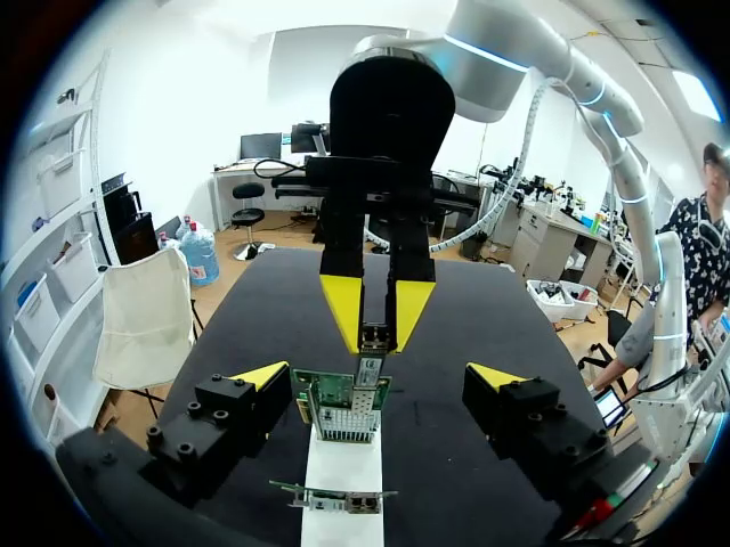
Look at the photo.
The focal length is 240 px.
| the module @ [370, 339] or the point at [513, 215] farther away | the point at [513, 215] |
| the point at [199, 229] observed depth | 1.46 meters |
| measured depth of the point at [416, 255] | 0.15 meters |
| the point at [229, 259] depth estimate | 1.96 meters |
